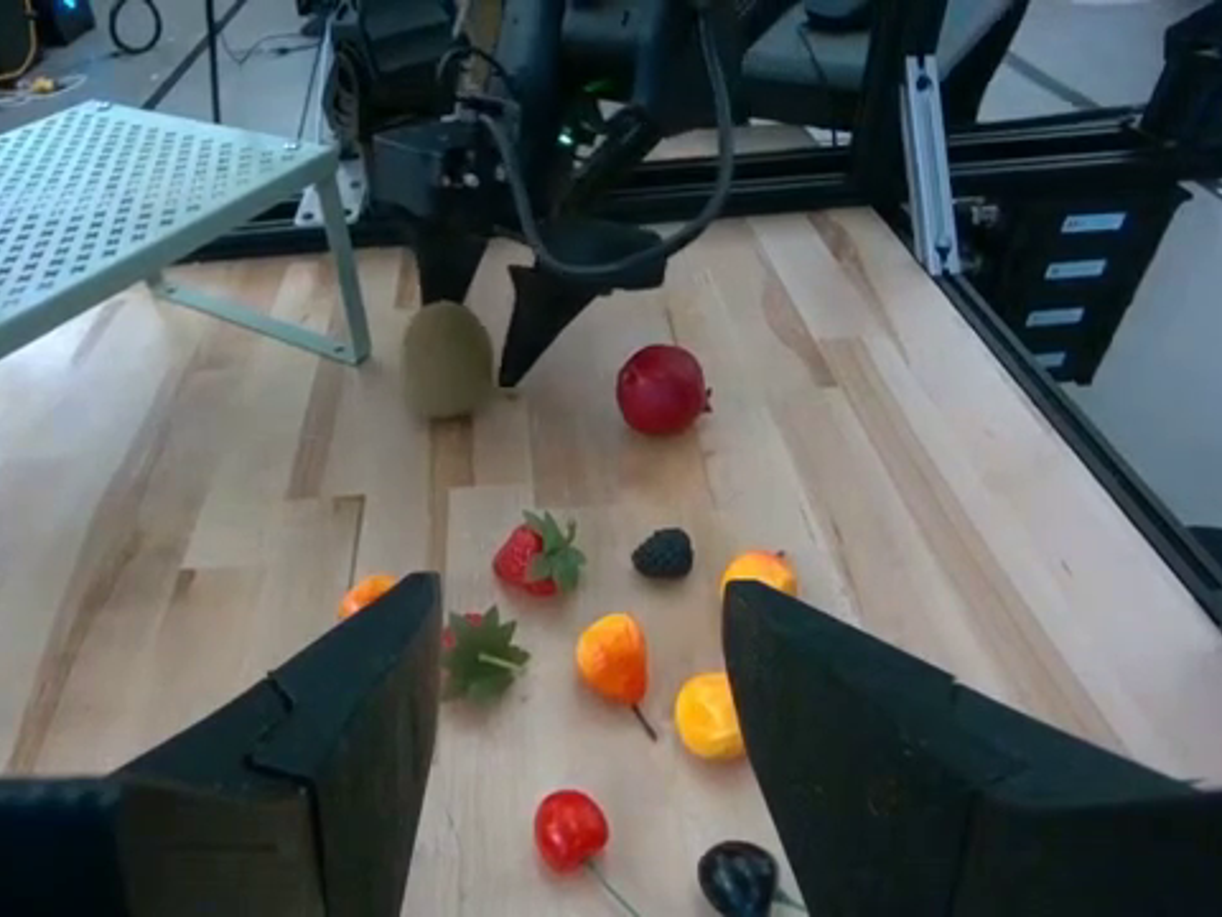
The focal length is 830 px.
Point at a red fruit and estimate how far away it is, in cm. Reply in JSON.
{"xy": [663, 393], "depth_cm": 42.3}
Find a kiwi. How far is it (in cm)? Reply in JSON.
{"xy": [446, 357], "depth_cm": 46.2}
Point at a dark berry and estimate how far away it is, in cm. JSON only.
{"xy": [663, 559], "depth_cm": 36.4}
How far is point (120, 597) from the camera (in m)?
0.391
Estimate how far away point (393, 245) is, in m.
0.641
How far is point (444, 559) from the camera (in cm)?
39.3
